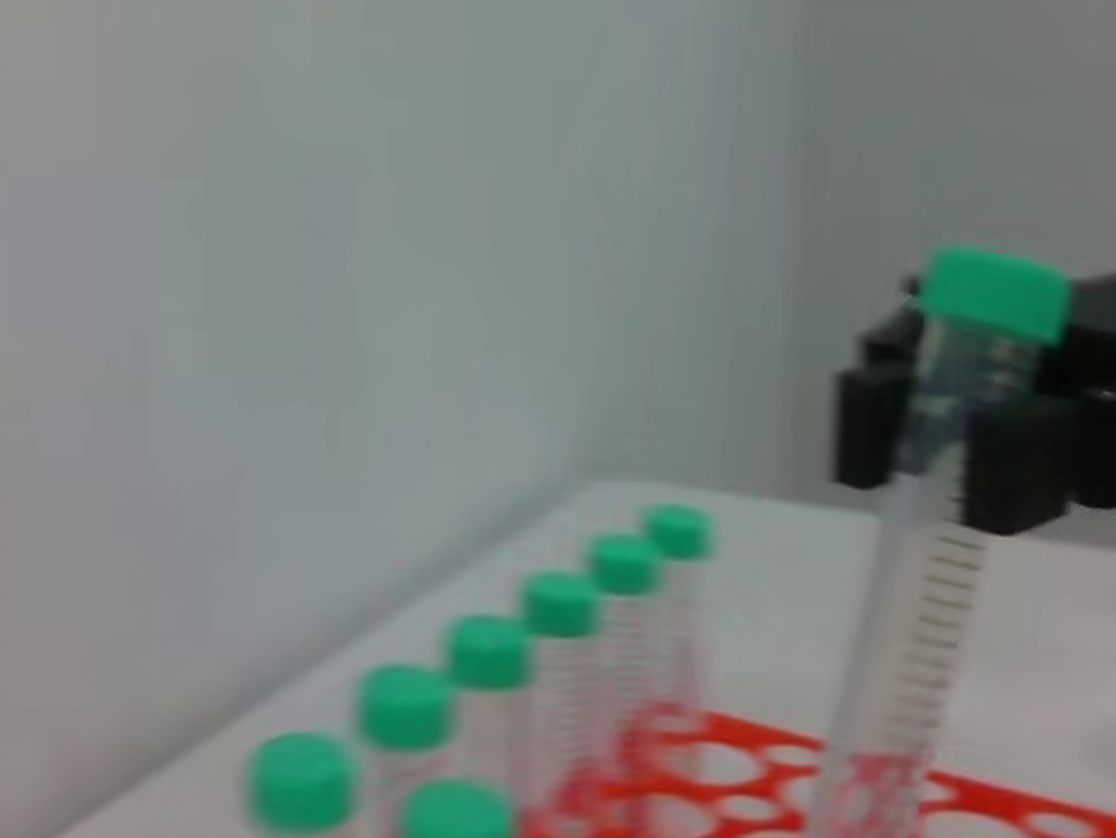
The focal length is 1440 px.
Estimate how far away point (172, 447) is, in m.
0.530
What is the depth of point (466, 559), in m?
0.726
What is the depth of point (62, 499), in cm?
48.7
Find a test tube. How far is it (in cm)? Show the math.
Pixel: (302, 777)
Edge pixels: (248, 797), (354, 797)
Size in the image = 354 - 248 = 106 px
Physical size: about 2.0 cm
Depth = focal length * physical size / size in the image = 1440 * 2.0 / 106 = 27.2 cm
